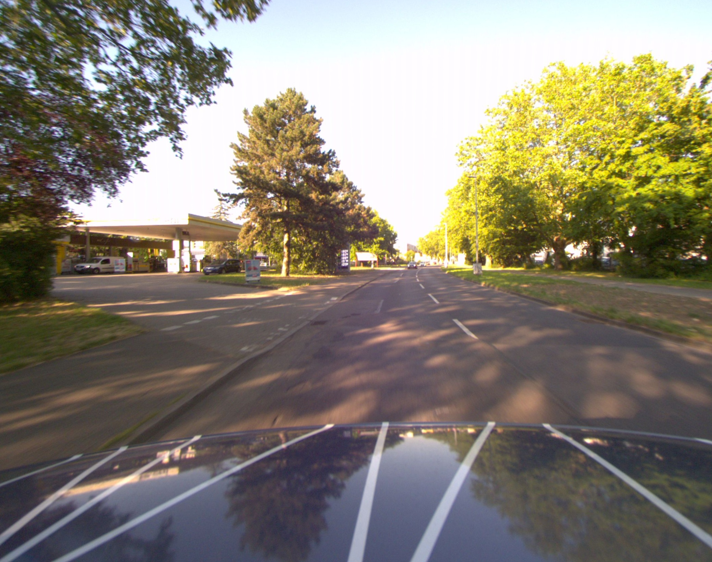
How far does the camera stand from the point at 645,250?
18756mm

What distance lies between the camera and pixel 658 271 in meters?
19.5

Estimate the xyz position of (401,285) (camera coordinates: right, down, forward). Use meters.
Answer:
(3.53, 0.31, 23.28)

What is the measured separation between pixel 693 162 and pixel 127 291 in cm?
3752

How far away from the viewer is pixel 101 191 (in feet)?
47.8

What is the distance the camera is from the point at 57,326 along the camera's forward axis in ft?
27.3

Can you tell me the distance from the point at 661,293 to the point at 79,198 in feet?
84.9

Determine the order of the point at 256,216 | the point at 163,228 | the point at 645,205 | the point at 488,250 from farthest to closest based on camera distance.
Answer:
1. the point at 488,250
2. the point at 163,228
3. the point at 256,216
4. the point at 645,205

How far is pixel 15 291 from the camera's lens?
11.0 metres

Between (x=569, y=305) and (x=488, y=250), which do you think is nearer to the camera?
(x=569, y=305)

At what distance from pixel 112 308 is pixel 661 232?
104 ft

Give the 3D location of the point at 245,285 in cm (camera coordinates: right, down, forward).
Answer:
(-649, 24, 1957)

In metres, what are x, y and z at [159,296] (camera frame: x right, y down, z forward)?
(-8.86, 0.65, 15.32)

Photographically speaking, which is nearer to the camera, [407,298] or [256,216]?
[407,298]

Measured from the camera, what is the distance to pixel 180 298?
14549 mm

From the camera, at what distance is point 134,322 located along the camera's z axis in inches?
369

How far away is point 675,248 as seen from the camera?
59.2 ft

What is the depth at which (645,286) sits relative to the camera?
60.8 ft

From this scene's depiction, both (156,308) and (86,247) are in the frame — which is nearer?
(156,308)

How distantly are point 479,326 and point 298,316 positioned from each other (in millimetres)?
5506

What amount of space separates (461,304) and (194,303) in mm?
10820

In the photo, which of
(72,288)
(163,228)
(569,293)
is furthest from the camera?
(163,228)

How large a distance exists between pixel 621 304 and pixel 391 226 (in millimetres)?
56592
